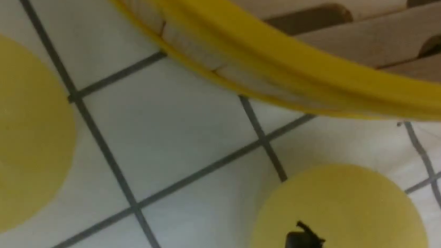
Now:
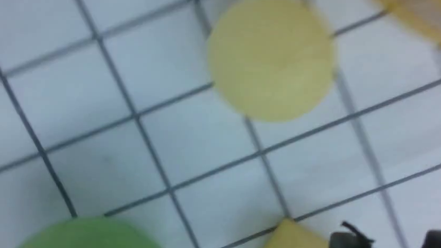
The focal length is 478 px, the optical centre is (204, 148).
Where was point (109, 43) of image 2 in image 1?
out of view
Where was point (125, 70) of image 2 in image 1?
out of view
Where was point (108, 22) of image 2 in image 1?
out of view
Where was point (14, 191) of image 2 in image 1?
out of view
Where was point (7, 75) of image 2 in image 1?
out of view
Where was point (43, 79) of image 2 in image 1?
out of view
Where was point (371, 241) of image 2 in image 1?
on the gripper
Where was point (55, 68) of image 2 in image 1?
out of view
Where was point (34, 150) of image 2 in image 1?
out of view
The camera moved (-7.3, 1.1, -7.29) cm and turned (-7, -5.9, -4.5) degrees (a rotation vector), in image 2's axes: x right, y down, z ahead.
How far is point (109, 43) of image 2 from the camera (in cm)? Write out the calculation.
In image 1: out of view, so can't triangulate
Depth ~ 22.7 cm
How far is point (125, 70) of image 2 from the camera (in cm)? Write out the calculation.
In image 1: out of view, so can't triangulate
Depth ~ 22.9 cm
